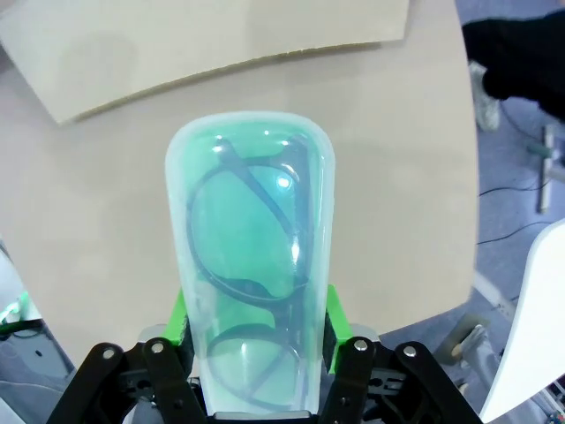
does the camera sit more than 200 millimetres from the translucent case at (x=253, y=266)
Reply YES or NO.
NO.
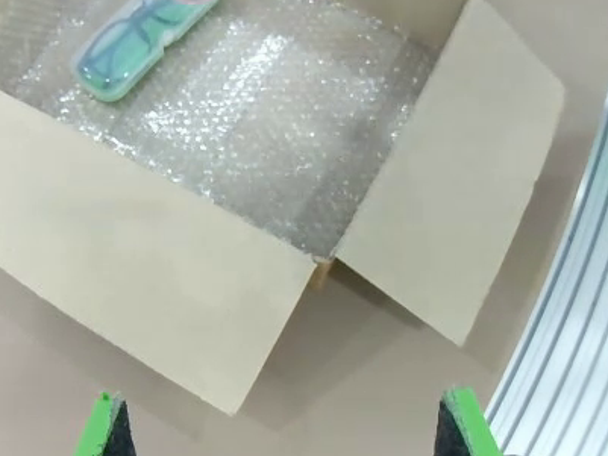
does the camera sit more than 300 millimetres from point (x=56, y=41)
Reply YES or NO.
YES.
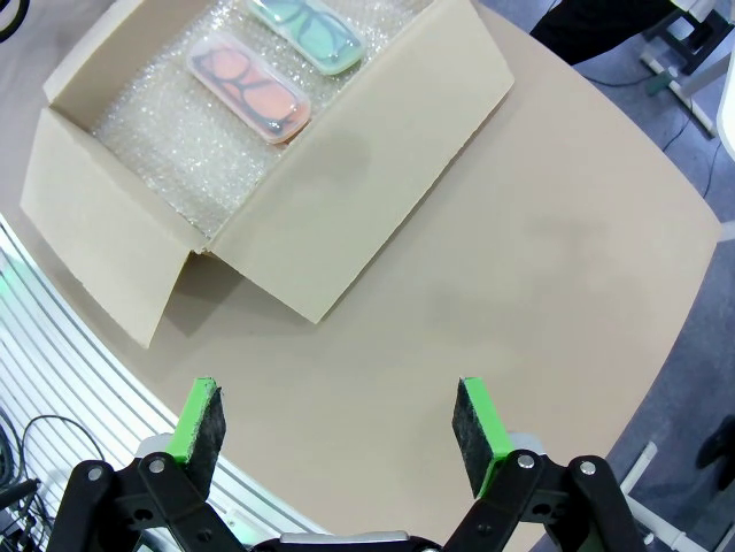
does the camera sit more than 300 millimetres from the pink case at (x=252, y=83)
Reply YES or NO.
YES.
